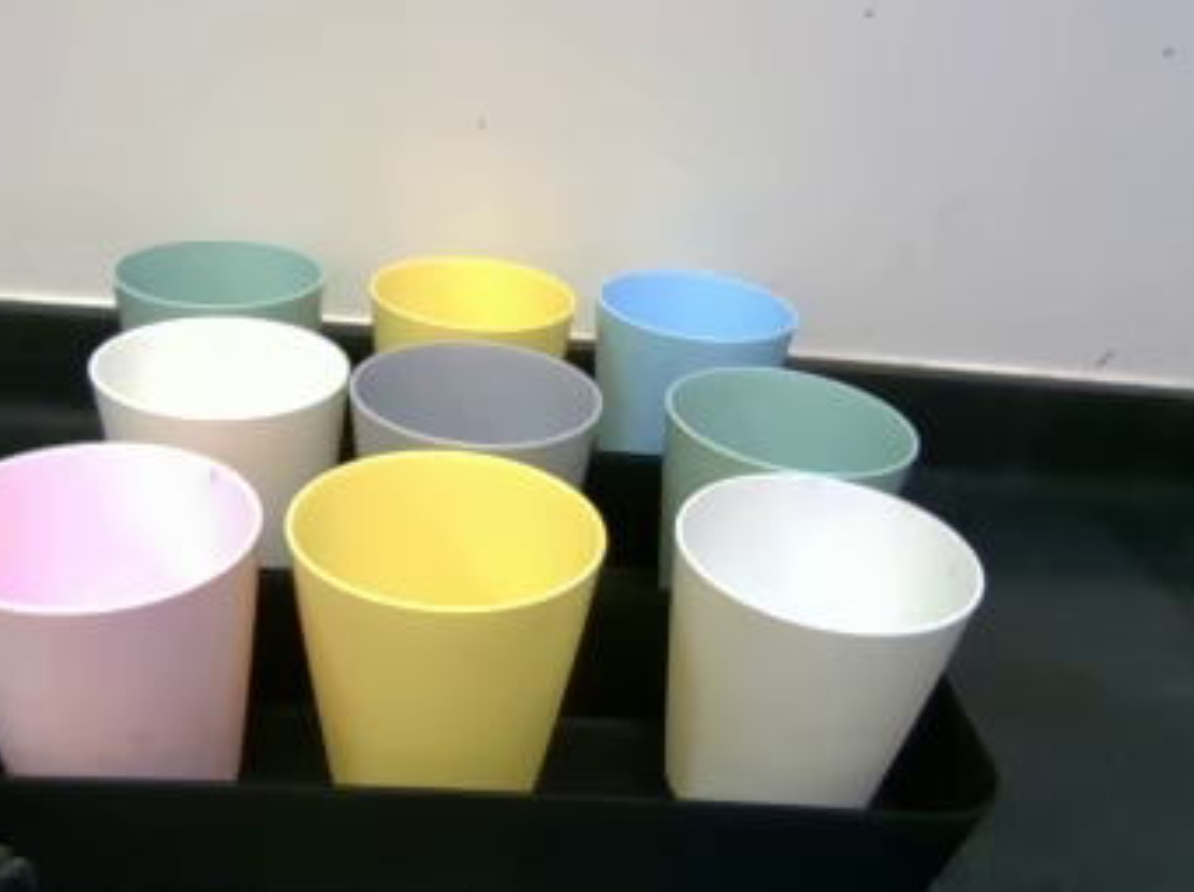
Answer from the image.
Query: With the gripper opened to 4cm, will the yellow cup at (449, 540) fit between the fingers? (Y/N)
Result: N
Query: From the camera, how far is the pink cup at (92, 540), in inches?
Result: It's about 10.9in away.
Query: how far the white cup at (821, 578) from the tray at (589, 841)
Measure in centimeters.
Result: My estimate is 10.1cm.
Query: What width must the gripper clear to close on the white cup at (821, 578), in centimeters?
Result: It measures about 6.3cm.
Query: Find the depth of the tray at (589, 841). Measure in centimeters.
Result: 26.5cm, roughly.
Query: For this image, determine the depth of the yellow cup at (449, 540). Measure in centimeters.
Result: 30.1cm or so.
